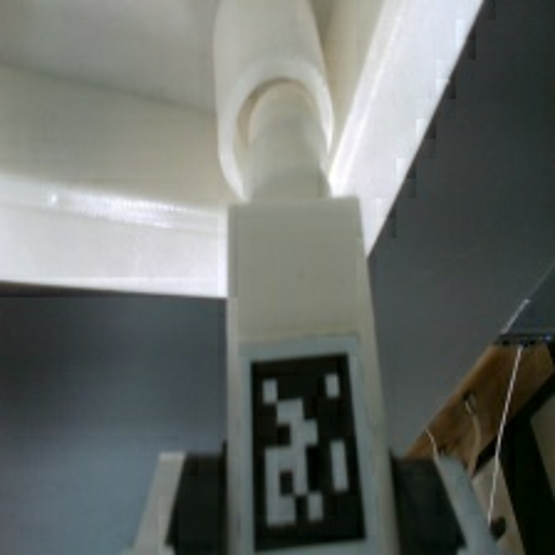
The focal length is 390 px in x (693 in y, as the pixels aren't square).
* **pixel <521, 405> observed depth:** 216.8cm
* **pixel <211, 370> observed depth:** 22.7cm
* **pixel <95, 179> observed depth:** 11.1cm
* **pixel <241, 58> observed depth:** 10.1cm
* **pixel <509, 533> observed depth:** 210.2cm
